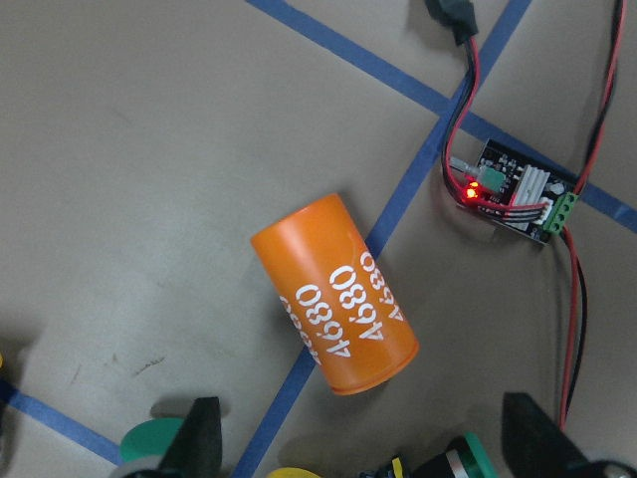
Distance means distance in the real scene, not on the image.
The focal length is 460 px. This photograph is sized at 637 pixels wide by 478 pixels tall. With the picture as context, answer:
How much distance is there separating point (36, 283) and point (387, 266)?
0.180 meters

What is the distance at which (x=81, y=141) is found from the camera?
0.764 ft

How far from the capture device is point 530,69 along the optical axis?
0.764 ft

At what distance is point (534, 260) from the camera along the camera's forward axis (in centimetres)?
23.8

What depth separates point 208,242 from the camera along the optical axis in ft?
0.774

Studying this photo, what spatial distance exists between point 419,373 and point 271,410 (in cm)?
7.9

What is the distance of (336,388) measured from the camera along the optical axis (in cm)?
20.1

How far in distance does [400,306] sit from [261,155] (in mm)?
105

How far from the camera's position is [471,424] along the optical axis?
9.50 inches

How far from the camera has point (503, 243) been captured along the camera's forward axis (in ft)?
0.779

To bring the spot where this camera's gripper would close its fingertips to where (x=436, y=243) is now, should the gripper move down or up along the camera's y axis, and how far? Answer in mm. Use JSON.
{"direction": "up", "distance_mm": 56}

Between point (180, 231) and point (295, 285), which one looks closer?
point (295, 285)

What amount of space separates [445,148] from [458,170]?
1.4 cm

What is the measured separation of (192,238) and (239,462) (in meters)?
0.119

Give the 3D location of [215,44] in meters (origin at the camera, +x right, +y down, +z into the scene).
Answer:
(-0.053, -0.099, 0.232)

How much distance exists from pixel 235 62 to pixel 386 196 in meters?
0.102

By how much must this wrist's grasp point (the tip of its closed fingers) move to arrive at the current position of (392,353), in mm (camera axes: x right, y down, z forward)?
(18, -10, 35)

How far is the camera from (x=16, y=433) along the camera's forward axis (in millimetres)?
239

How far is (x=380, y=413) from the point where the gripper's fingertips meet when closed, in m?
0.089

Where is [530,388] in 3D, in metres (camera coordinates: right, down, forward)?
(0.109, 0.077, 0.241)

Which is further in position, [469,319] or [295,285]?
[469,319]

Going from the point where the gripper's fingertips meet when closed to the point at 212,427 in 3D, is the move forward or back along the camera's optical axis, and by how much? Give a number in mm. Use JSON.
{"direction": "back", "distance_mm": 23}

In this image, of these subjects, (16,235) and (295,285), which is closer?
(295,285)

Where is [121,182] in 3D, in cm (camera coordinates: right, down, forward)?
(-10.1, -2.9, 23.4)

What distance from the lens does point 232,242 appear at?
0.774 ft
